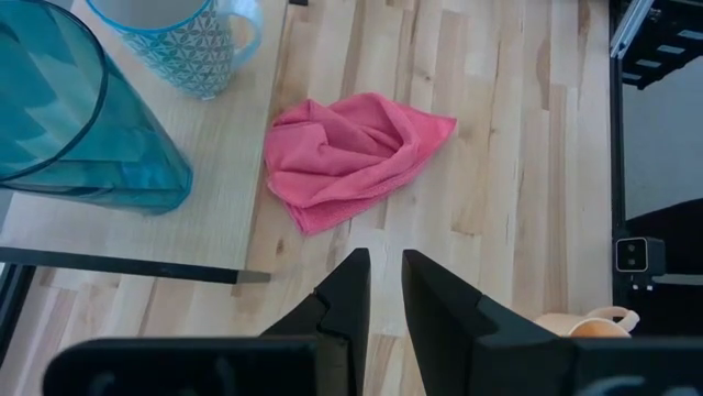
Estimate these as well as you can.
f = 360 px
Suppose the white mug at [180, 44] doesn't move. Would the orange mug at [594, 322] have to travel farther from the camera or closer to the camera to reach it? closer
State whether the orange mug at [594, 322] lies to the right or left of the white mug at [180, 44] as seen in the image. right
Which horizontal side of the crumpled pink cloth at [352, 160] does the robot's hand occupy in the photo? right
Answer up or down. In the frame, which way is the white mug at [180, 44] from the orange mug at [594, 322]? up
